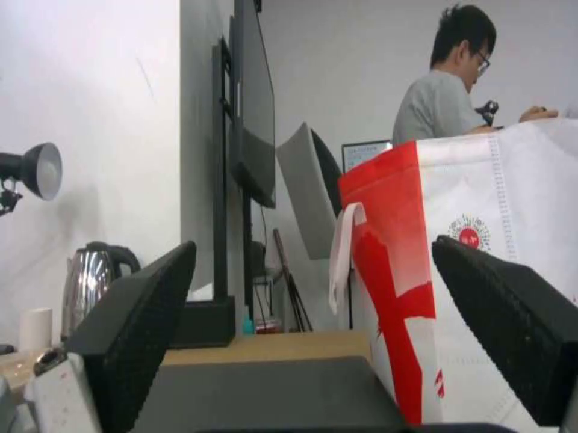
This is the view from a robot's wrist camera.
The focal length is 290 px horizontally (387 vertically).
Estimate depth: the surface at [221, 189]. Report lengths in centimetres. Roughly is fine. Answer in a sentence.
The depth is 108 cm.

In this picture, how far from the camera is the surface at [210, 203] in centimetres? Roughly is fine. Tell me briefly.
Depth: 119 cm.

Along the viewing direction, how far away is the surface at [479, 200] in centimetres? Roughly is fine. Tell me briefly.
Looks like 33 cm.

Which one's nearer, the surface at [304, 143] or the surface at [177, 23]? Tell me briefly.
Closer: the surface at [177, 23]

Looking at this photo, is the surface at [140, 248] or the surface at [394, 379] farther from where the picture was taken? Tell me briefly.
The surface at [140, 248], I'd say.

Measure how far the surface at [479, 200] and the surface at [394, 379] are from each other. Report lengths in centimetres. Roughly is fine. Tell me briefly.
Best guess: 18 cm.

